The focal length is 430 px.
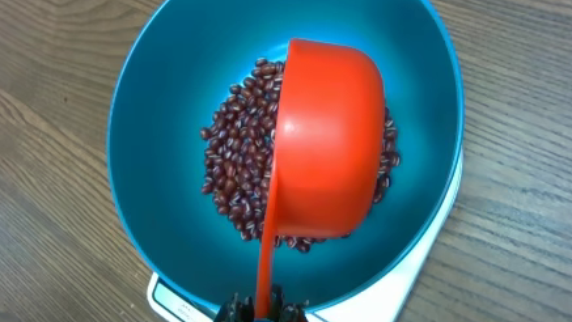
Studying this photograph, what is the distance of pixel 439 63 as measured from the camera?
171mm

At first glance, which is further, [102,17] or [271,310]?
[102,17]

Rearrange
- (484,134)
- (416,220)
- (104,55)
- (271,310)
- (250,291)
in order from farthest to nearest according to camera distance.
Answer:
1. (104,55)
2. (484,134)
3. (250,291)
4. (416,220)
5. (271,310)

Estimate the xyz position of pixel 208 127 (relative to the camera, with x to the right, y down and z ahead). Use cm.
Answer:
(-4.7, -2.0, 25.9)

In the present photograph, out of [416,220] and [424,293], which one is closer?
[416,220]

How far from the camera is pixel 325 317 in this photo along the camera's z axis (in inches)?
9.46

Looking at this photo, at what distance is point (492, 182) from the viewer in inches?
9.55

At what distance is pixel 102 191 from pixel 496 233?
286 millimetres

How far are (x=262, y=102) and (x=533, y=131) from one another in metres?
0.153

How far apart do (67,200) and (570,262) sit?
14.12 inches

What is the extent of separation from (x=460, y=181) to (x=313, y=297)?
0.364ft

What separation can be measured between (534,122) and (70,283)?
0.351 metres

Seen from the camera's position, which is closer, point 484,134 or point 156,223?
point 156,223

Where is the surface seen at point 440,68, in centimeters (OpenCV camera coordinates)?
(6.1, -3.7, 17.1)

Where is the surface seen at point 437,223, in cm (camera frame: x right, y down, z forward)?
(8.1, 3.3, 22.9)

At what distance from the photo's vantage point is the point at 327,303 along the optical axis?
0.162 m

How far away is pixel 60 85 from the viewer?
0.377m

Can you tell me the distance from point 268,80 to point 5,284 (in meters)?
0.305

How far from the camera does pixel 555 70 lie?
241 millimetres

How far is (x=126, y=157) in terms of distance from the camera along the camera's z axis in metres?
0.217

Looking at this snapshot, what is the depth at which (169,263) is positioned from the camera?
0.646ft

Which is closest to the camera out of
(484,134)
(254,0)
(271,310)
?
(271,310)

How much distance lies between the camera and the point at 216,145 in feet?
0.827
